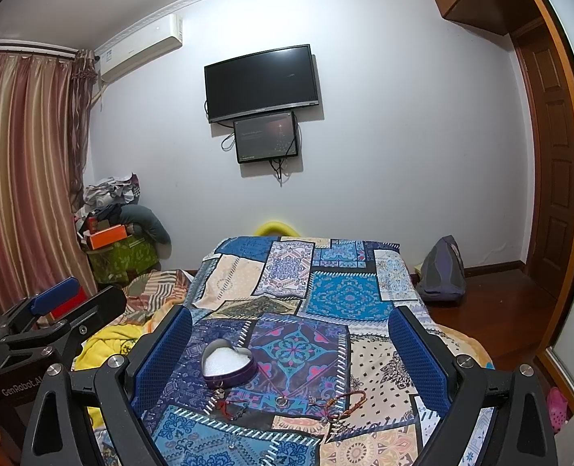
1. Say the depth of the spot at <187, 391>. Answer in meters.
0.34m
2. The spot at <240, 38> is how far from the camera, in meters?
1.35m
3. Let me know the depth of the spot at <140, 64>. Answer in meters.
1.48m
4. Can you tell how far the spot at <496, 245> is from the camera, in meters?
1.46m
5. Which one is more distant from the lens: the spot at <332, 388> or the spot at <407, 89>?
the spot at <407, 89>
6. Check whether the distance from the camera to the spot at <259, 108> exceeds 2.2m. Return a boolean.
false
